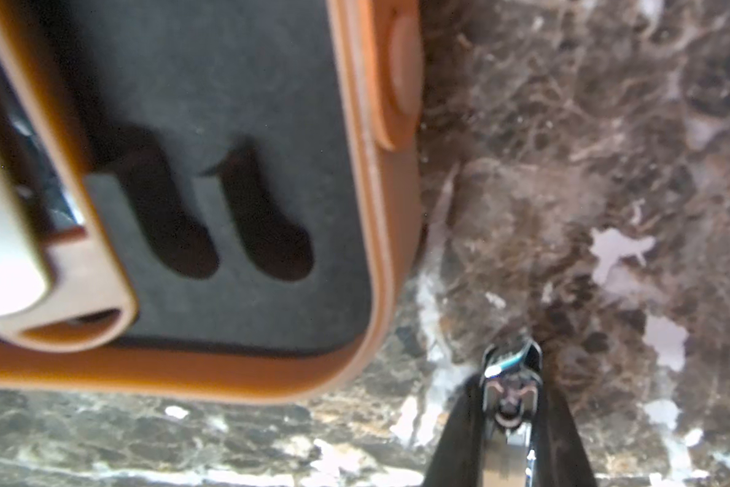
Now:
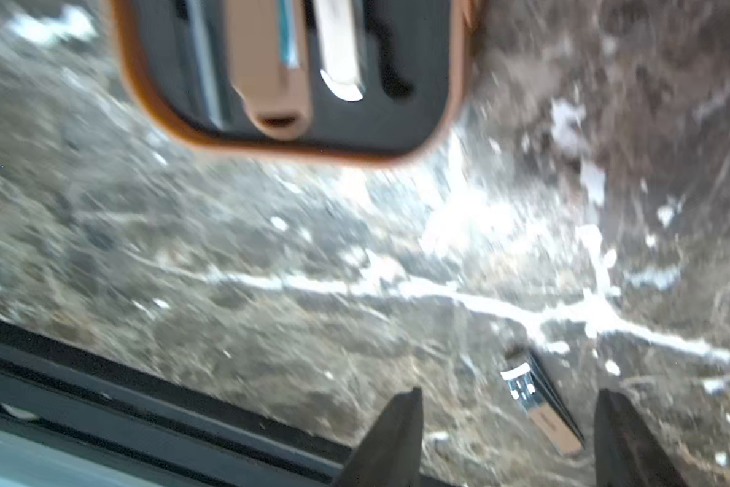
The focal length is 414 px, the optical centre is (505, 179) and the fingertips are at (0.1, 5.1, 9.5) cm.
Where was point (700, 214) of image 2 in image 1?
out of view
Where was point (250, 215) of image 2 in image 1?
[131, 405]
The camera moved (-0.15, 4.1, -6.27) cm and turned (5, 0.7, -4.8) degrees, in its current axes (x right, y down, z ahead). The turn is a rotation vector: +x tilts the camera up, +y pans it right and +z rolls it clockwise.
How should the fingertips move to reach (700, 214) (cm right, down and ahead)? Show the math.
Match in image 1: out of view, so can't triangulate
Depth ~ 14.7 cm
Right of the camera = (x - centre x) * depth / focal length = (700 - 505) * 14.7 / 414 = 6.9 cm
Down from the camera = (y - centre y) * depth / focal length = (214 - 179) * 14.7 / 414 = 1.2 cm
From the fingertips = (right, down, depth) - fingertips = (6.9, 1.2, 14.7) - (0.1, 5.1, 9.5) = (6.8, -3.9, 5.2) cm
Is that point where the fingertips would close? no
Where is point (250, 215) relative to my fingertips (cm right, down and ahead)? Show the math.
Match in image 1: (131, 405)
Lens distortion: small
Corrected for the turn = (131, 405) rotated by (-5, -0.7, 4.8) degrees = (82, 422)
Shift in y = 422 - 215 = 207 px
Pixels from centre = 422 - 179 = 243 px
Depth = (focal length * move down - pixels from centre * move ahead) / shift = (414 * 4.1 - 243 * (-6.27)) / 207 = (1697.4 - (-1523.61)) / 207 = 3221.01 / 207 = 15.6 cm
Right of the camera = (x - centre x) * depth / focal length = (250 - 505) * 15.6 / 414 = -9.6 cm
Down from the camera = (y - centre y) * depth / focal length = (215 - 179) * 15.6 / 414 = 1.4 cm
From the fingertips = (right, down, depth) - fingertips = (-9.6, 1.4, 15.6) - (0.1, 5.1, 9.5) = (-9.7, -3.7, 6.1) cm
Is that point where the fingertips would close? no
